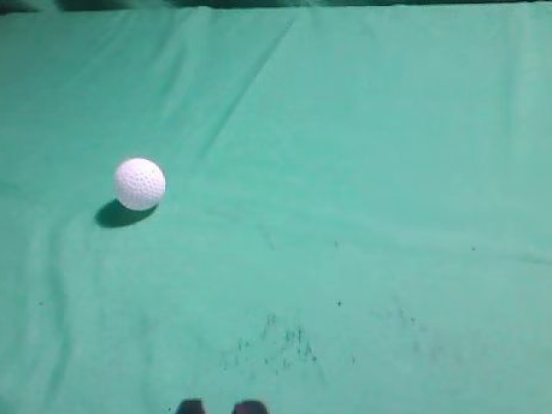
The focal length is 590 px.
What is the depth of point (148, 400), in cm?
35.0
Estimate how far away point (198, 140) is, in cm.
54.0
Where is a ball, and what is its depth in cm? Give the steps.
Location: (139, 175)
Edges: (141, 158), (141, 210)
Span in pixels = 210 − 158 = 52 px
Actual span ≈ 4.0 cm
Distance = focal length × actual span / span in pixels = 590 × 4.0 / 52 = 45.4 cm
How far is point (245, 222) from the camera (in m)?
0.448
